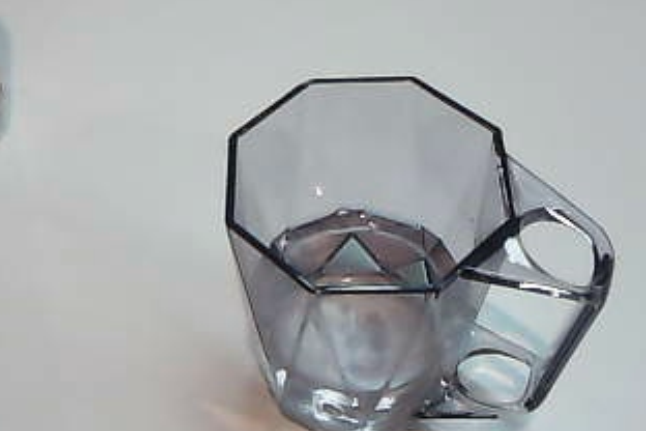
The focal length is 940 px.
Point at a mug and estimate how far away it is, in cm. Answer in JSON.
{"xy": [371, 255], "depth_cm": 33.4}
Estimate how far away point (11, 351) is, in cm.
34.7
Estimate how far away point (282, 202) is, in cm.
30.5
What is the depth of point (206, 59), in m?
0.440
